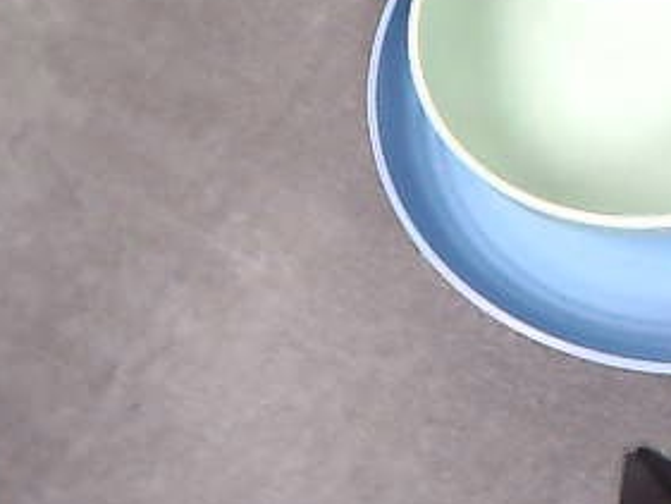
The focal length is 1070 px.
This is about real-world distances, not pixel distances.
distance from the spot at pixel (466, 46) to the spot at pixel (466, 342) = 4 in
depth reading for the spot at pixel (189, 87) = 16 in
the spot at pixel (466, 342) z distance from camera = 14 in
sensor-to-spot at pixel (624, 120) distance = 15 in
